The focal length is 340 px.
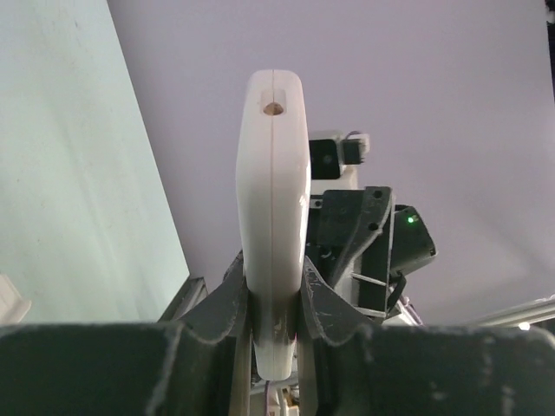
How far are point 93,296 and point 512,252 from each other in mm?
901

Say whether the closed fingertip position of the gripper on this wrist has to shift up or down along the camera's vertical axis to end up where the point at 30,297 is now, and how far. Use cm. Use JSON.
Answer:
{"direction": "down", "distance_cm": 5.7}

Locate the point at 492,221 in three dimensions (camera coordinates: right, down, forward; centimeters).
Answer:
(51.1, 2.6, 81.1)

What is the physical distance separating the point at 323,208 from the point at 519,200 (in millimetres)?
738

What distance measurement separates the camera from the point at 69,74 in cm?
44.2

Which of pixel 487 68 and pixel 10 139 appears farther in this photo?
pixel 487 68

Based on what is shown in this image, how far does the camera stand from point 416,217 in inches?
13.19

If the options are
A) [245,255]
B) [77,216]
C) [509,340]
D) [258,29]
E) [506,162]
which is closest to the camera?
[509,340]

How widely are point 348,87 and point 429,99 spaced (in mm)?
187

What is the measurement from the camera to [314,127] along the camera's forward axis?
76.3cm

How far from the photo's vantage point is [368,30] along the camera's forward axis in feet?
2.41

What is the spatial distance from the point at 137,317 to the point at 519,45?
3.065 ft

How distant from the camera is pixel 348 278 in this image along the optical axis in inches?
9.06

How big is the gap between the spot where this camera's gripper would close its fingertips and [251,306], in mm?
43

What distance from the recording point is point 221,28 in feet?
2.38

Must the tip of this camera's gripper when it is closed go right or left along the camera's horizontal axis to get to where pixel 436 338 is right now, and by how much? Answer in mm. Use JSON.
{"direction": "right", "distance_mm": 17}

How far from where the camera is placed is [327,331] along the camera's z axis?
0.07 m

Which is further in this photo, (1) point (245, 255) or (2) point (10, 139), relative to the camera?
(2) point (10, 139)

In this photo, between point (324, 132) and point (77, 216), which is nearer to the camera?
point (324, 132)

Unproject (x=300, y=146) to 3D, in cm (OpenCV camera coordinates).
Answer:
(0.5, -1.5, 8.2)

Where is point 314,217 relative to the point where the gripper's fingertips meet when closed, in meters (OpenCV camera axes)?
(0.032, -0.011, 0.153)

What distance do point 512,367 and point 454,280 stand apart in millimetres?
915

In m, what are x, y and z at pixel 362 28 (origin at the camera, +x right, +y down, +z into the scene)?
(0.178, -0.398, 0.733)

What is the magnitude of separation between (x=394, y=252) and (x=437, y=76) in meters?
0.59

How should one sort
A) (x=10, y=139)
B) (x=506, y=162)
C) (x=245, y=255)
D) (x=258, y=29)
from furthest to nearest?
(x=506, y=162) > (x=258, y=29) > (x=10, y=139) > (x=245, y=255)

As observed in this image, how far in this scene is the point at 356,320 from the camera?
3.20 inches

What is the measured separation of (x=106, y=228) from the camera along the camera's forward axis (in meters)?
0.44
